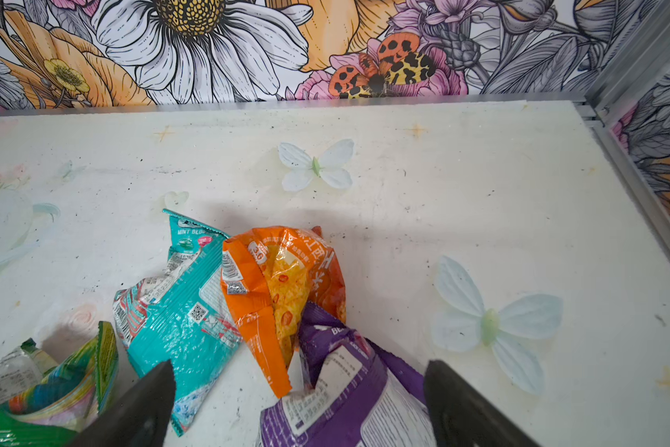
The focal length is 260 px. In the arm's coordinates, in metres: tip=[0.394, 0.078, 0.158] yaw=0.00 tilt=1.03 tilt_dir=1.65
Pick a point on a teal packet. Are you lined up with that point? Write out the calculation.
Teal packet: at (174, 323)
Going straight down, the gripper lands at: (312, 386)
Error right in the image: about -0.109 m
Error up in the image: about 0.043 m
Image right, in the arm's axes = (cos(yaw), sin(yaw)) = (cos(0.00), sin(0.00)) = (1.000, 0.000)
Image up, in the arm's axes = (-sin(yaw), cos(yaw)) = (0.000, 1.000)
Move = error right * image right + error up * image up = -0.109 * (1.000, 0.000) + 0.043 * (0.000, 1.000) = (-0.109, 0.043) m
Goal = tip + move = (0.394, 0.078) + (-0.109, 0.043) = (0.285, 0.121) m
Distance to move = sqrt((-0.109)^2 + 0.043^2) = 0.117 m
Lined up (within 0.02 m)? 0.117 >= 0.02, so no
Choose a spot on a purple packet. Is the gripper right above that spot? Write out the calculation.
Purple packet: at (358, 405)
Going straight down, the gripper lands at: (312, 386)
Error right in the image: about 0.026 m
Error up in the image: about -0.008 m
Image right, in the arm's axes = (cos(yaw), sin(yaw)) = (cos(0.00), sin(0.00)) = (1.000, 0.000)
Image up, in the arm's axes = (-sin(yaw), cos(yaw)) = (0.000, 1.000)
Move = error right * image right + error up * image up = 0.026 * (1.000, 0.000) + (-0.008) * (0.000, 1.000) = (0.026, -0.008) m
Goal = tip + move = (0.394, 0.078) + (0.026, -0.008) = (0.420, 0.070) m
Distance to move = sqrt(0.026^2 + (-0.008)^2) = 0.027 m
Lined up (within 0.02 m)? 0.027 >= 0.02, so no
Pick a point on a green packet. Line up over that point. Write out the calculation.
Green packet: at (33, 401)
Going straight down, the gripper lands at: (312, 386)
Error right in the image: about -0.188 m
Error up in the image: about -0.006 m
Image right, in the arm's axes = (cos(yaw), sin(yaw)) = (cos(0.00), sin(0.00)) = (1.000, 0.000)
Image up, in the arm's axes = (-sin(yaw), cos(yaw)) = (0.000, 1.000)
Move = error right * image right + error up * image up = -0.188 * (1.000, 0.000) + (-0.006) * (0.000, 1.000) = (-0.188, -0.006) m
Goal = tip + move = (0.394, 0.078) + (-0.188, -0.006) = (0.206, 0.072) m
Distance to move = sqrt((-0.188)^2 + (-0.006)^2) = 0.188 m
Lined up to begin with (within 0.02 m)? 0.188 >= 0.02, so no
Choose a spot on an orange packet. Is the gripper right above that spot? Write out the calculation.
Orange packet: at (281, 270)
Going straight down, the gripper lands at: (312, 386)
Error right in the image: about -0.024 m
Error up in the image: about 0.079 m
Image right, in the arm's axes = (cos(yaw), sin(yaw)) = (cos(0.00), sin(0.00)) = (1.000, 0.000)
Image up, in the arm's axes = (-sin(yaw), cos(yaw)) = (0.000, 1.000)
Move = error right * image right + error up * image up = -0.024 * (1.000, 0.000) + 0.079 * (0.000, 1.000) = (-0.024, 0.079) m
Goal = tip + move = (0.394, 0.078) + (-0.024, 0.079) = (0.370, 0.157) m
Distance to move = sqrt((-0.024)^2 + 0.079^2) = 0.083 m
Lined up (within 0.02 m)? 0.083 >= 0.02, so no
